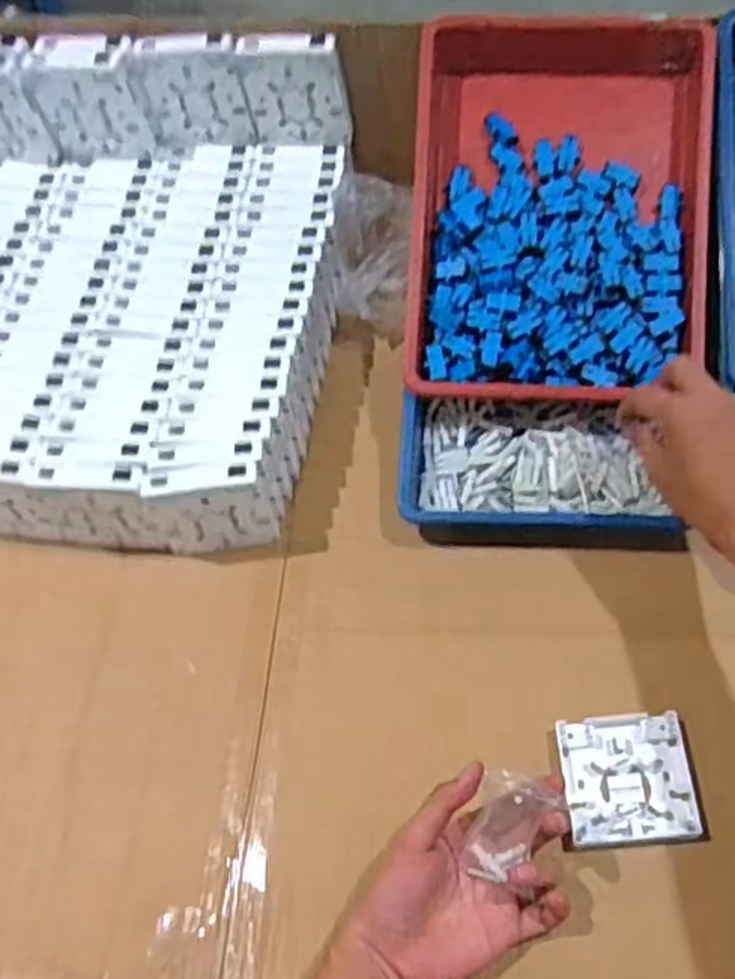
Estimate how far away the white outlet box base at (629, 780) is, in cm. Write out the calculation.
Opposite edges: (563, 790), (694, 774)
Physical size ≈ 9.2 cm
Apparent size = sqrt((694 - 563)^2 + (790 - 774)^2) = 132 px
Focal length ≈ 840 px
Depth = focal length * physical size / apparent size = 840 * 9.2 / 132 = 58.5 cm
